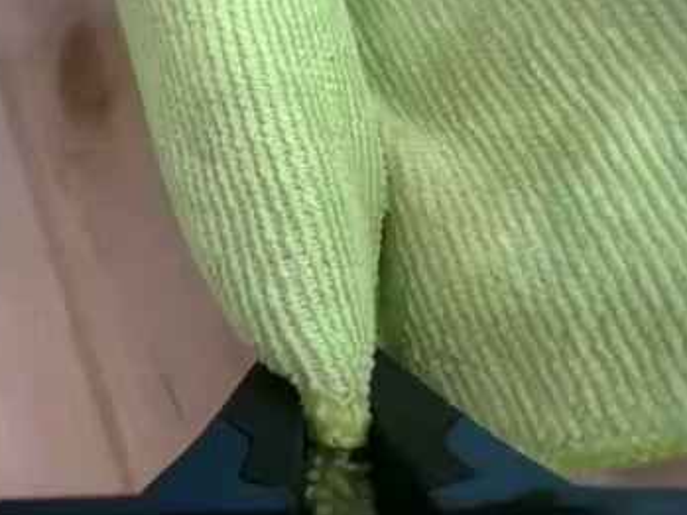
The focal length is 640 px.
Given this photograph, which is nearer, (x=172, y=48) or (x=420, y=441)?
(x=420, y=441)

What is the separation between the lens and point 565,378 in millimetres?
103

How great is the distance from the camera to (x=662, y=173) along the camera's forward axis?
0.103 m

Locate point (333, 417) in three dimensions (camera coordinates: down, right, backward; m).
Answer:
(0.021, -0.002, -0.085)

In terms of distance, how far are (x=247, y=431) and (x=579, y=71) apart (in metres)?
0.081

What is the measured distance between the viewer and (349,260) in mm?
99

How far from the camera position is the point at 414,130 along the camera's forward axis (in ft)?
0.394

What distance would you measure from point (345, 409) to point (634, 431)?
1.81 inches

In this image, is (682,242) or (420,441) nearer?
(420,441)

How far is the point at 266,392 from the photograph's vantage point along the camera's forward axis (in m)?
0.083

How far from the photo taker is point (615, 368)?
10.1 cm

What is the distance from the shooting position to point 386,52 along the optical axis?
0.126m

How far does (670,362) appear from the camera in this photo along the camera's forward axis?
0.099 meters

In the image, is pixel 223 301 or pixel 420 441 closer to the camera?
pixel 420 441

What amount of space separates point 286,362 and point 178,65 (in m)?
0.051

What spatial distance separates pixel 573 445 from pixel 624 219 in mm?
35

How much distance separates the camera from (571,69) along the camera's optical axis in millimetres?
112

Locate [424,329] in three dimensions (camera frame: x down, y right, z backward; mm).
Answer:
(12, 13, -110)

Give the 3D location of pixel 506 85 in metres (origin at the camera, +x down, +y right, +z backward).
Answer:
(-0.030, 0.028, -0.116)

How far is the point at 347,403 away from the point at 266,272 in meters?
0.023
